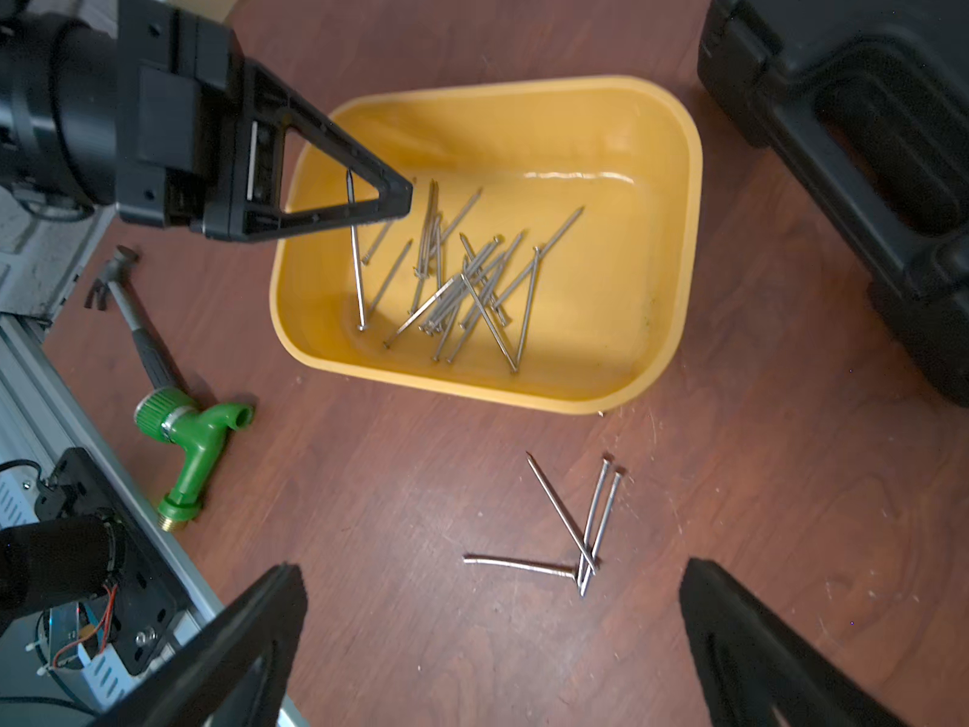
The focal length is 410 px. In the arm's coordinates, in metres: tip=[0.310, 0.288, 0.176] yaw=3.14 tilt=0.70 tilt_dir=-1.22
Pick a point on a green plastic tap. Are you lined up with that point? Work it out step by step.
Green plastic tap: at (198, 434)
Going straight down, the gripper lands at: (573, 495)
Gap right in the image ≈ -0.290 m
Gap up in the image ≈ 0.035 m
Image right, in the arm's axes = (cos(yaw), sin(yaw)) = (cos(3.14), sin(3.14)) = (-1.000, 0.002)
Image up, in the arm's axes = (-sin(yaw), cos(yaw)) = (-0.002, -1.000)
Move = gap right × image right + gap up × image up = -0.290 × (-1.000, 0.002) + 0.035 × (-0.002, -1.000) = (0.290, -0.036) m
New position = tip + move = (0.310, 0.288) + (0.290, -0.036) = (0.600, 0.252) m
Length of the move = √(0.290² + (-0.036)²) = 0.292 m
Lined up (within 0.02 m)? 0.292 ≥ 0.02, so no
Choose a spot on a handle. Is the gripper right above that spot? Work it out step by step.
Handle: at (940, 188)
Going straight down, the gripper lands at: (573, 495)
Gap right in the image ≈ 0.174 m
Gap up in the image ≈ 0.137 m
Image right, in the arm's axes = (cos(yaw), sin(yaw)) = (cos(3.14), sin(3.14)) = (-1.000, 0.002)
Image up, in the arm's axes = (-sin(yaw), cos(yaw)) = (-0.002, -1.000)
Move = gap right × image right + gap up × image up = 0.174 × (-1.000, 0.002) + 0.137 × (-0.002, -1.000) = (-0.174, -0.137) m
New position = tip + move = (0.310, 0.288) + (-0.174, -0.137) = (0.136, 0.151) m
Length of the move = √((-0.174)² + (-0.137)²) = 0.221 m
Lined up (within 0.02 m)? 0.221 ≥ 0.02, so no
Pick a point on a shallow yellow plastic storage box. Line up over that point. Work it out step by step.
Shallow yellow plastic storage box: at (691, 188)
Going straight down, the gripper lands at: (573, 495)
Gap right in the image ≈ 0.068 m
Gap up in the image ≈ 0.144 m
Image right, in the arm's axes = (cos(yaw), sin(yaw)) = (cos(3.14), sin(3.14)) = (-1.000, 0.002)
Image up, in the arm's axes = (-sin(yaw), cos(yaw)) = (-0.002, -1.000)
Move = gap right × image right + gap up × image up = 0.068 × (-1.000, 0.002) + 0.144 × (-0.002, -1.000) = (-0.068, -0.144) m
New position = tip + move = (0.310, 0.288) + (-0.068, -0.144) = (0.242, 0.144) m
Length of the move = √((-0.068)² + (-0.144)²) = 0.159 m
Lined up already (within 0.02 m)? 0.159 ≥ 0.02, so no
